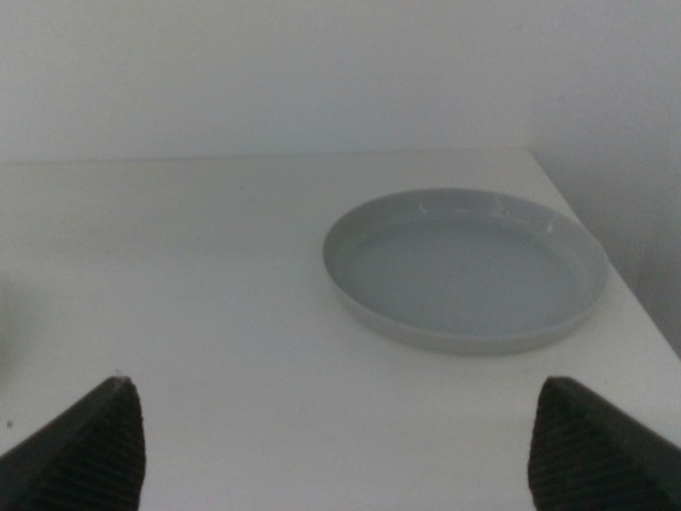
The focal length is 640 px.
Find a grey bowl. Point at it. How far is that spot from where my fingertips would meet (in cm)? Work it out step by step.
Where the fingertips would meet: at (339, 425), depth ~ 11.9 cm
Grey bowl: at (461, 267), depth ~ 44.1 cm
Forward = object depth - fingertip depth = 44.1 - 11.9 = 32.2 cm
Right of the fingertips ~ 10.2 cm
Down from the fingertips ~ -2.2 cm
Total distance = sqrt(forward**2 + right**2 + down**2) = sqrt(32.2**2 + 10.2**2 + (-2.2)**2) = 33.8 cm
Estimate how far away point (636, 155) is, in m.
0.626
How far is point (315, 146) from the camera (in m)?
0.625
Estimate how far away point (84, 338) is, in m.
0.394
